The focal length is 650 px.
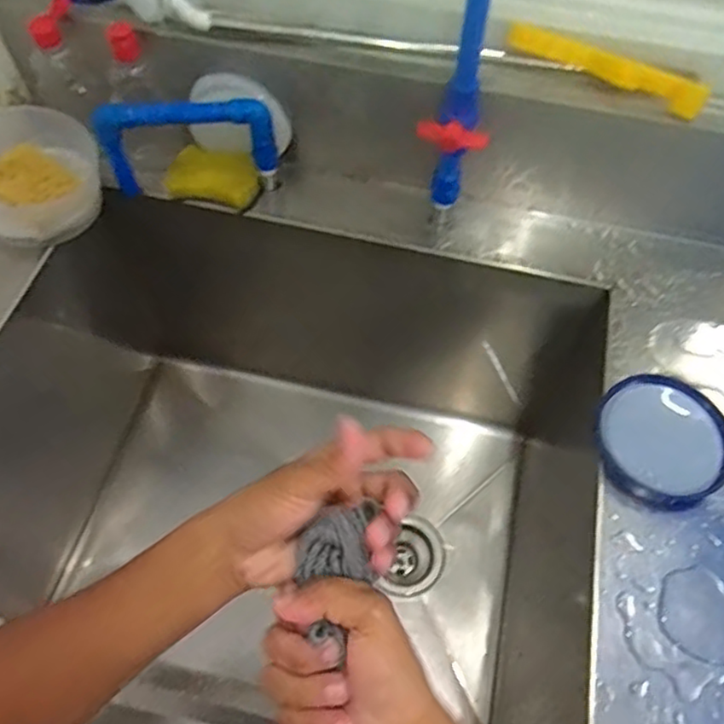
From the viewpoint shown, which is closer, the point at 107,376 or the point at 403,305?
the point at 107,376

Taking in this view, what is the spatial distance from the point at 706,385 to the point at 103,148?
0.664 meters

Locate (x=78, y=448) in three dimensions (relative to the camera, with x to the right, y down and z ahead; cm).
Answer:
(-40.3, 12.3, 93.2)

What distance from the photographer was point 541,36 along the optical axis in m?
0.633

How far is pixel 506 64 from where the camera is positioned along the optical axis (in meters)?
0.669

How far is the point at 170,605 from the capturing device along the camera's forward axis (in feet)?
1.295

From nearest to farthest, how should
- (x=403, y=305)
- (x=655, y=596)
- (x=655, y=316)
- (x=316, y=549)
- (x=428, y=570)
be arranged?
(x=316, y=549) < (x=655, y=596) < (x=655, y=316) < (x=428, y=570) < (x=403, y=305)

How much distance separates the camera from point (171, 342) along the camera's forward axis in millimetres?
1081

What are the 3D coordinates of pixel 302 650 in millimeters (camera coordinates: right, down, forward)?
(-33, 161, 364)

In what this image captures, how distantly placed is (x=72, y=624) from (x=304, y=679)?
137mm

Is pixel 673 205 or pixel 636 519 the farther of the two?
pixel 673 205

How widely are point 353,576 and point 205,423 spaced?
0.735 metres

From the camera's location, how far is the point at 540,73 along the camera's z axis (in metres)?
0.672

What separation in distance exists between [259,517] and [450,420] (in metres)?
0.695

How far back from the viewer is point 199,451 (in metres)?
1.038

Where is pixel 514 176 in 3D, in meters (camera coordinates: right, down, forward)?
(0.169, -0.206, 0.722)

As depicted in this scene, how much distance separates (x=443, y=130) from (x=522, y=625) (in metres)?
0.651

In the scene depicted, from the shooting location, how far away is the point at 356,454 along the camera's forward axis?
1.258 feet

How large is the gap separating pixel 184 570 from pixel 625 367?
18.63 inches

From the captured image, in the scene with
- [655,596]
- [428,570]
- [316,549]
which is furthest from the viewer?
[428,570]

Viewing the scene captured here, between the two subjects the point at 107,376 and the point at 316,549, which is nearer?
the point at 316,549

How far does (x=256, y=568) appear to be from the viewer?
398 mm

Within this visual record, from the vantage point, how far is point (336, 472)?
37.8cm
